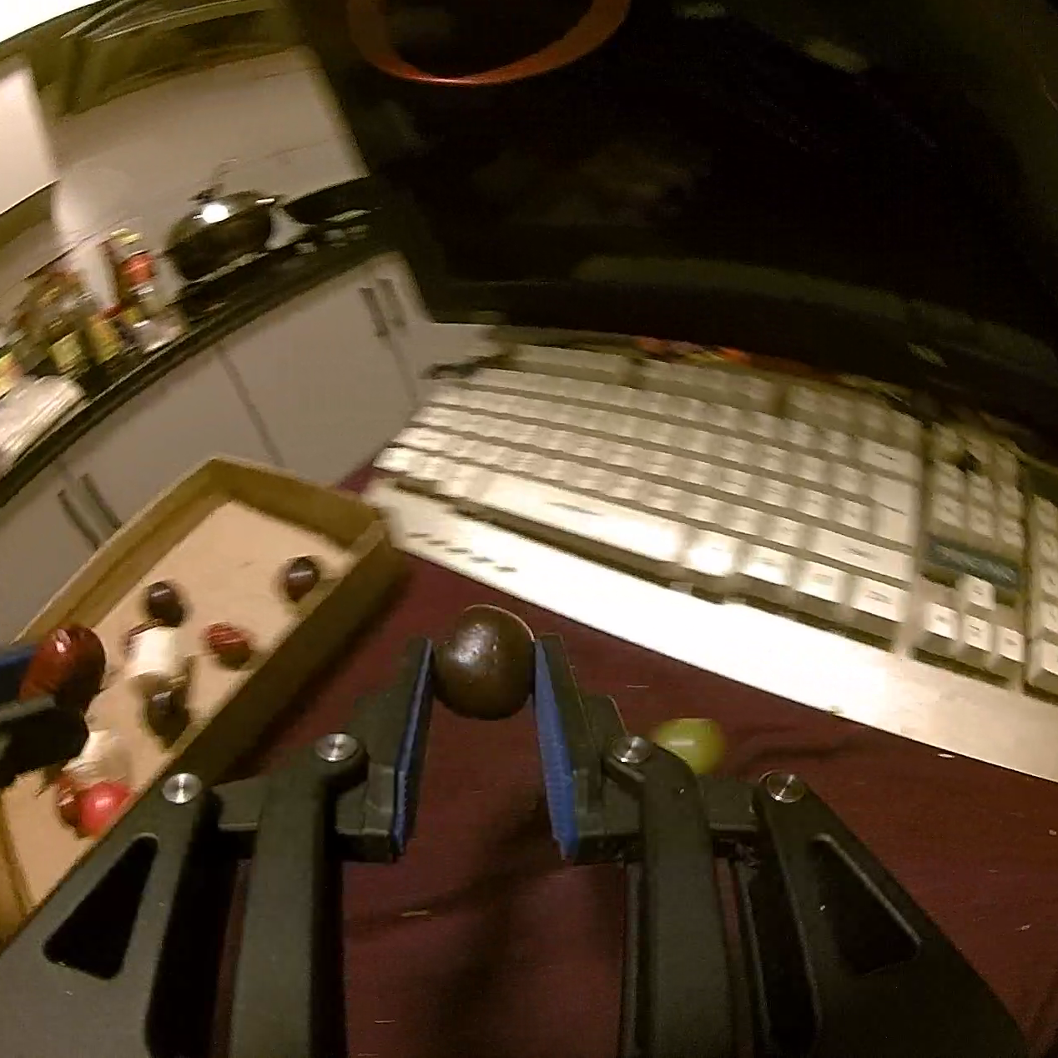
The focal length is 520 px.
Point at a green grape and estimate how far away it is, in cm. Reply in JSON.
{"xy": [690, 742], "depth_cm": 14.4}
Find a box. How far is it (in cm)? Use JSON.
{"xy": [309, 641], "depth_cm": 21.1}
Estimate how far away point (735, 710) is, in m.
0.16
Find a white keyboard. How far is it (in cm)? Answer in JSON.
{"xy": [776, 506], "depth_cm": 19.2}
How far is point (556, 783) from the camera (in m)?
0.08
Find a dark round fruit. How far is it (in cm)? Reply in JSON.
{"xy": [483, 662], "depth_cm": 11.0}
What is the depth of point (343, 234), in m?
1.11
